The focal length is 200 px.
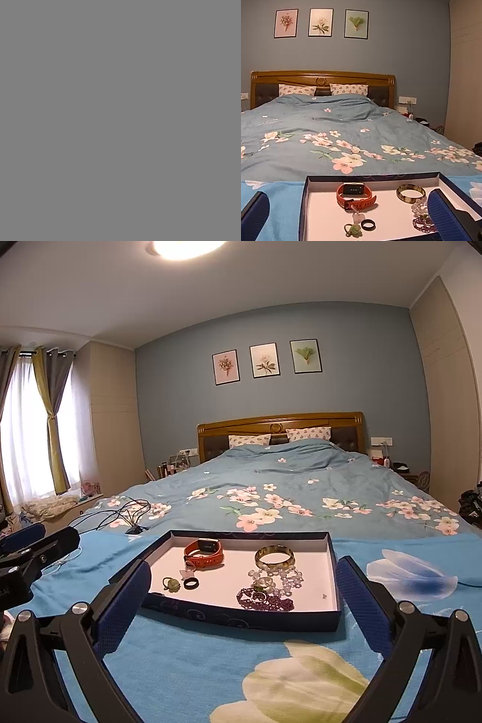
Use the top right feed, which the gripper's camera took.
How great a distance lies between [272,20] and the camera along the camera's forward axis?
6.925 feet

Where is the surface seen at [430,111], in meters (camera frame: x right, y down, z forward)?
(0.971, -0.132, 2.656)

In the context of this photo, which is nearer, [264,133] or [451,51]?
[264,133]

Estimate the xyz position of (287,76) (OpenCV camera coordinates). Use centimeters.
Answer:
(-88.8, -55.1, 220.9)

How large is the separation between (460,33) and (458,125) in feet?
4.15

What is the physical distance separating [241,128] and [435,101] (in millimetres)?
2419

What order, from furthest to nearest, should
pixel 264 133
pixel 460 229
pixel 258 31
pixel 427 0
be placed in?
1. pixel 427 0
2. pixel 258 31
3. pixel 264 133
4. pixel 460 229

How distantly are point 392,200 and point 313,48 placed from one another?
2279 millimetres

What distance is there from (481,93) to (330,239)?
7.467 feet

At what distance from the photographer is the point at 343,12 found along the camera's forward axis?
223.6 centimetres

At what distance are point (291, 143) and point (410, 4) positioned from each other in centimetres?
254.2

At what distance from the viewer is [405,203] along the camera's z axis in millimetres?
341

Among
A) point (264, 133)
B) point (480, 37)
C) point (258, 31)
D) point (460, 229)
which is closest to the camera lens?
point (460, 229)

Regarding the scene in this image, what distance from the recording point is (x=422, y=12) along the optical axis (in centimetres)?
237.2

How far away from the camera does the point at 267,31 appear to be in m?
2.13

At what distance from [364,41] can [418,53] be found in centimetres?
74.7

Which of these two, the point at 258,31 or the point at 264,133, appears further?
the point at 258,31

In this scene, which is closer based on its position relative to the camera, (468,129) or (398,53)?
(468,129)

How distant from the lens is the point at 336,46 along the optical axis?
7.574ft

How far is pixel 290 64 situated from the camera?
7.421 ft

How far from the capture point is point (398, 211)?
1.032 feet

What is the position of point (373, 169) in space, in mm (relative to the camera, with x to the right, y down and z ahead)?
(42, 160, 629)

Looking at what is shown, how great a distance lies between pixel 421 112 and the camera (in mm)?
2636
